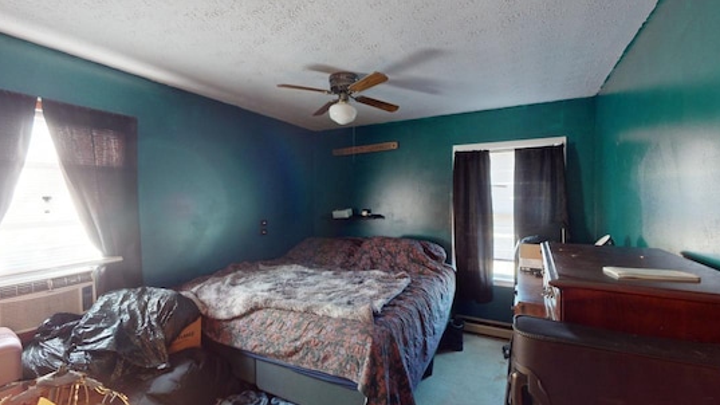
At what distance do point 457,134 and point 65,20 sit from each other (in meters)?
3.40

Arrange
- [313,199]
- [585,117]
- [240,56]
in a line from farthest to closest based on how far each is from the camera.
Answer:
[313,199] > [585,117] > [240,56]

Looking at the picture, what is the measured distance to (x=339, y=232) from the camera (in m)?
4.33

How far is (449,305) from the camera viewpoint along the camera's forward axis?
3.00 metres

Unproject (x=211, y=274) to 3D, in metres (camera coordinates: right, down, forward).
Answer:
(-1.49, 0.71, 2.98)

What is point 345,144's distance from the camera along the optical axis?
4.27m

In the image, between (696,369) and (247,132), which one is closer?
(696,369)

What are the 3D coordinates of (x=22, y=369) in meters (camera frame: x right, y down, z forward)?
(-1.77, 0.87, 1.54)

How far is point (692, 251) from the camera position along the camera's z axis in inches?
47.9

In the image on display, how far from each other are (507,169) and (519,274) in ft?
5.05

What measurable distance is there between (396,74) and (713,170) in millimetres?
1870

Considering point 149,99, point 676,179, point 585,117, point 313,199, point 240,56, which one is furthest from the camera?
point 313,199

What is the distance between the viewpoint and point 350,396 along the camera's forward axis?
1748mm

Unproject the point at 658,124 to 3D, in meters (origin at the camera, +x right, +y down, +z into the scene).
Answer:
(1.40, -0.37, 1.49)

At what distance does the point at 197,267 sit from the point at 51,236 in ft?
3.61

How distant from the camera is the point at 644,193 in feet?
5.51

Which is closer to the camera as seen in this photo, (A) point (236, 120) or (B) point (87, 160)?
(B) point (87, 160)

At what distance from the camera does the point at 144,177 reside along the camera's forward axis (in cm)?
246

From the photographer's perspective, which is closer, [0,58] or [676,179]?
[676,179]

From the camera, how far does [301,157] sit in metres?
4.27

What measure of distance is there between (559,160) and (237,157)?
334 centimetres

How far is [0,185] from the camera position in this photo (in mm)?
1725

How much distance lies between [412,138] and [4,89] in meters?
3.48
